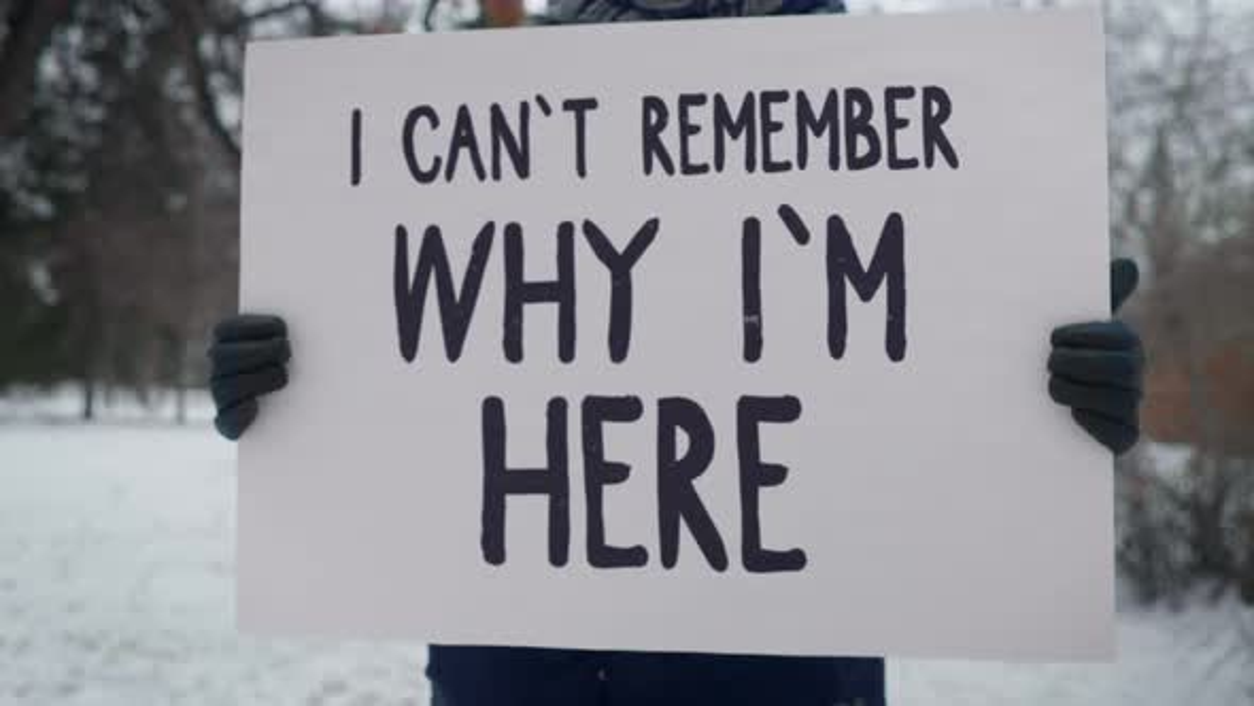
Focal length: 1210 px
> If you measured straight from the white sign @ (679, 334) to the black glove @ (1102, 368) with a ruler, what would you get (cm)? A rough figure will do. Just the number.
29
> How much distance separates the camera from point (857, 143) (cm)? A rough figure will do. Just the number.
85
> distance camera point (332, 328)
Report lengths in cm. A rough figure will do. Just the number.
89
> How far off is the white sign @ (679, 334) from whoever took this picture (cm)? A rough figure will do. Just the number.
86
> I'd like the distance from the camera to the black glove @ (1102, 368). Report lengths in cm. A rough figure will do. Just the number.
81
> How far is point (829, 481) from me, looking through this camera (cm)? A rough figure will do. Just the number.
85
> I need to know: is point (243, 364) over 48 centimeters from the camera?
yep
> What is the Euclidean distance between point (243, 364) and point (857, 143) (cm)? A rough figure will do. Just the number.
47
